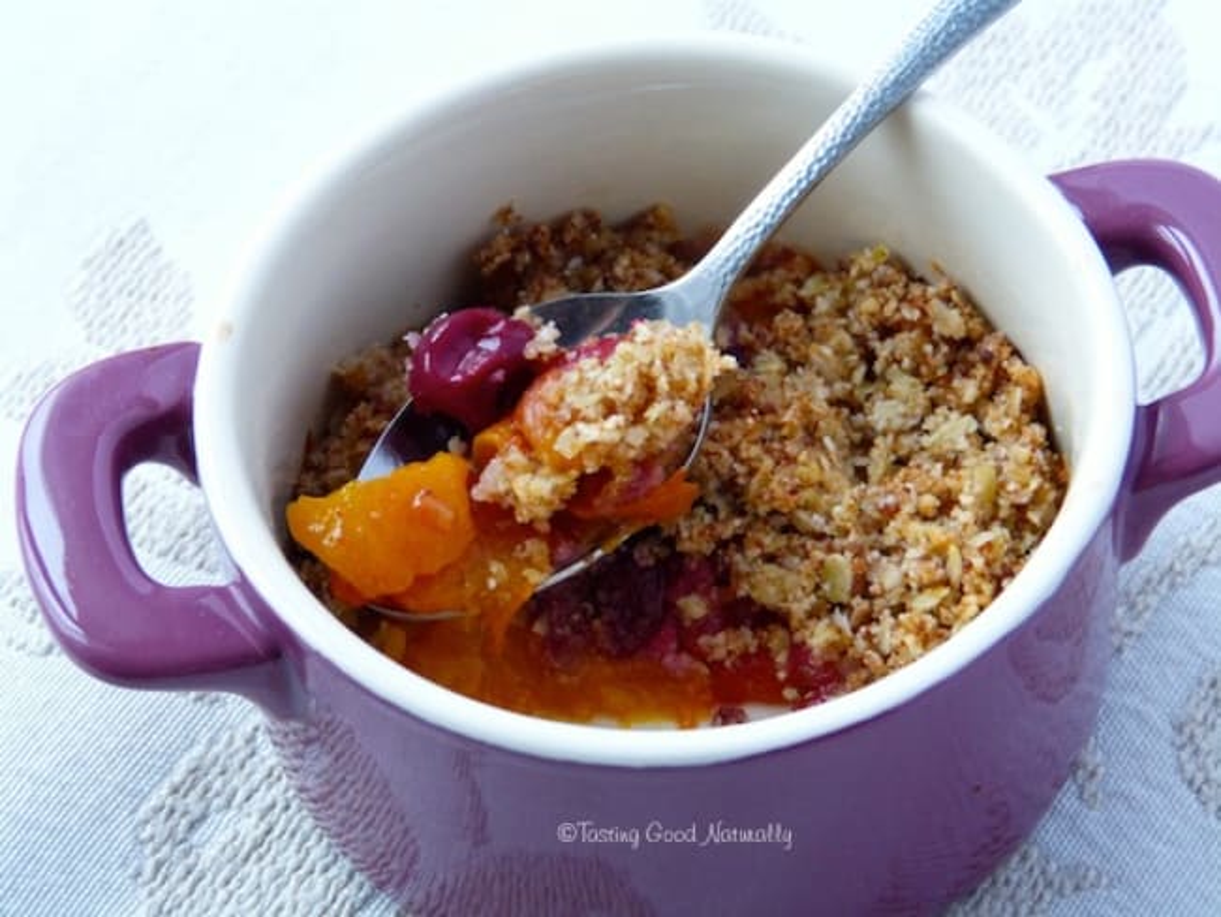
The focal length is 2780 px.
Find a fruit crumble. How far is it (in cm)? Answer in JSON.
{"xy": [729, 545], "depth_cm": 33.7}
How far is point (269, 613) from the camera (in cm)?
29.9
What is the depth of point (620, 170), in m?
0.359
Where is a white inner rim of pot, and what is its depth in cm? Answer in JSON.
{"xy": [647, 743], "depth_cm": 28.6}
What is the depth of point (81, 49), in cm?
44.0
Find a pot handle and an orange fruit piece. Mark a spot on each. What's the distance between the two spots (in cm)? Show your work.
Pot handle: pixel (100, 543), depth ≈ 30.4 cm
Orange fruit piece: pixel (389, 525), depth ≈ 31.9 cm
Gap in the image plane ≈ 3.0 cm
Depth gap = 31.9 − 30.4 = 1.5 cm
Total distance = √(gap in the image plane² + depth gap²) = √(3.0² + 1.5²) = 3.4 cm
